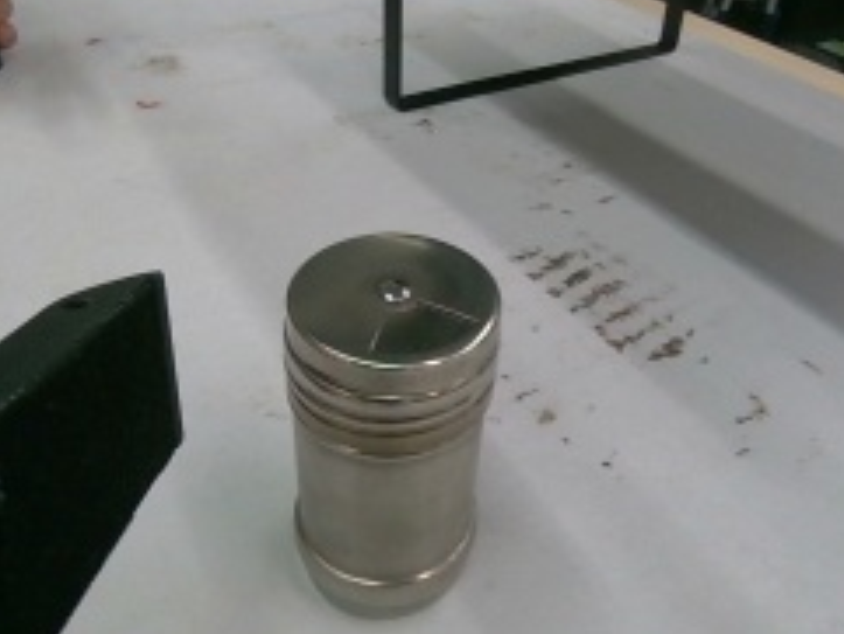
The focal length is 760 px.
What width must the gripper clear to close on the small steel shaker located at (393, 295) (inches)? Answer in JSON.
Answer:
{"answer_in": 1.4}
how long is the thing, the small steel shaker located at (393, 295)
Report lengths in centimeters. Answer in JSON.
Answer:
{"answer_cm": 8.4}
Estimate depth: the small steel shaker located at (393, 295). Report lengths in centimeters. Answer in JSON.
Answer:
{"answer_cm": 14.3}
